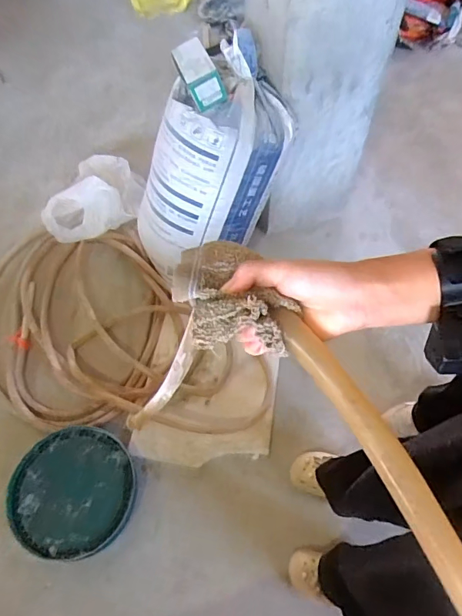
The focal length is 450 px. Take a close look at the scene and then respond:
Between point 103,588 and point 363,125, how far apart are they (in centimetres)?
133.4

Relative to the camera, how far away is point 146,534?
3.569 ft

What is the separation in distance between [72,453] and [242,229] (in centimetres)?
75.7

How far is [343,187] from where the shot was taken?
1.595 metres

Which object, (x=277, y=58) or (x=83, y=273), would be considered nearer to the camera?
(x=277, y=58)

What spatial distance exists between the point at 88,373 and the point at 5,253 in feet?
1.852

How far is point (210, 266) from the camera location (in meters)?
0.357

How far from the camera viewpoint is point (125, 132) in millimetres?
1912

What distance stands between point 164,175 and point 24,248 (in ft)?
2.017

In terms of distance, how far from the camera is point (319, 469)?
44.22 inches

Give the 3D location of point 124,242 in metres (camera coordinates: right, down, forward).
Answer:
(-0.359, -0.221, 1.528)

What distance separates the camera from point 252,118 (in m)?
1.122

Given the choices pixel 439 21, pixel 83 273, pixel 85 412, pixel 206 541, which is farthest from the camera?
pixel 439 21

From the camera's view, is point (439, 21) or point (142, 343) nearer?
point (142, 343)

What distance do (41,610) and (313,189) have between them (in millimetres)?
1406

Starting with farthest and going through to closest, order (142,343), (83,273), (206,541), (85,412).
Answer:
1. (83,273)
2. (142,343)
3. (85,412)
4. (206,541)

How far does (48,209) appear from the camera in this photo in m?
1.534

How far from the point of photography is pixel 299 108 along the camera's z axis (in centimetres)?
121.0

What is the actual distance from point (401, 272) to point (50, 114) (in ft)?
6.204

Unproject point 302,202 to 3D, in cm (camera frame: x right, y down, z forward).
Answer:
(25.2, -37.1, 159.1)

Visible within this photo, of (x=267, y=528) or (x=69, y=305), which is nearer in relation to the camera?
(x=267, y=528)

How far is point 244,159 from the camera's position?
115.3cm

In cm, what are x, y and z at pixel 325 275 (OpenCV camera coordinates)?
(6.9, -2.4, 33.3)
